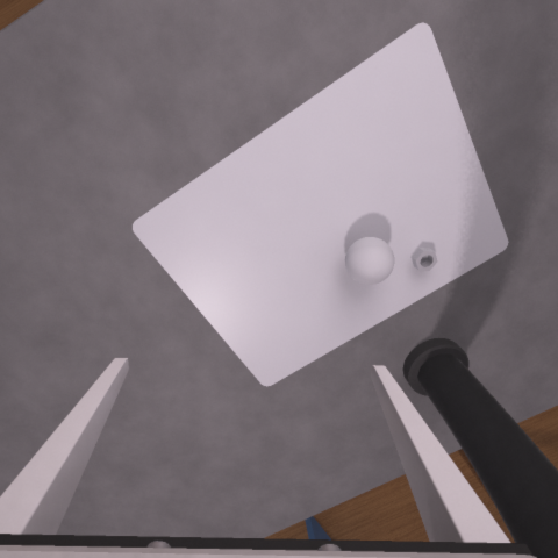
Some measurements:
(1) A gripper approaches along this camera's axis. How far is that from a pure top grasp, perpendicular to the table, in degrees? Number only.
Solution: 25
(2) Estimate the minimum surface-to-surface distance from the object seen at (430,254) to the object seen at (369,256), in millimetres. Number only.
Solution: 40
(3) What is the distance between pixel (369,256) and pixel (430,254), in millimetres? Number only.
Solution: 102
